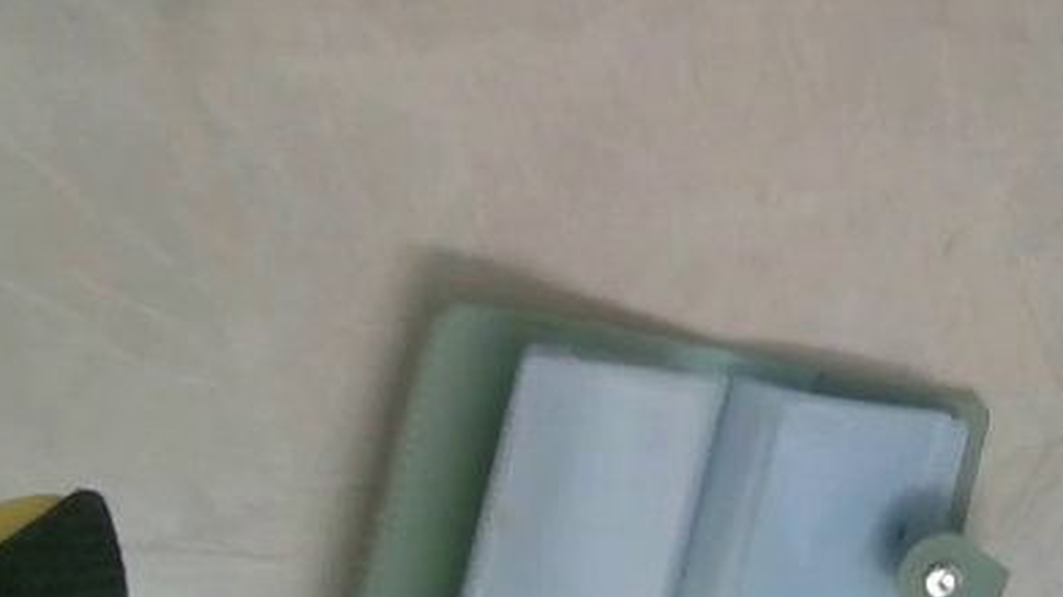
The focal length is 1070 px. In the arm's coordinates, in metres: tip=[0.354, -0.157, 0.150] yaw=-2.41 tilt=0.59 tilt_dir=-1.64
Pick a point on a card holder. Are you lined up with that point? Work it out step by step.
Card holder: pixel (677, 587)
Going straight down, the gripper lands at: (322, 295)
Gap right in the image ≈ 0.075 m
Gap up in the image ≈ -0.071 m
Image right, in the arm's axes = (cos(yaw), sin(yaw)) = (cos(-2.41), sin(-2.41)) = (-0.744, -0.668)
Image up, in the arm's axes = (-sin(yaw), cos(yaw)) = (0.668, -0.744)
Move = gap right × image right + gap up × image up = 0.075 × (-0.744, -0.668) + (-0.071) × (0.668, -0.744) = (-0.103, 0.003) m
Goal = tip + move = (0.354, -0.157) + (-0.103, 0.003) = (0.251, -0.154) m
Length of the move = √((-0.103)² + 0.003²) = 0.103 m
Lined up (within 0.02 m)? 0.103 ≥ 0.02, so no
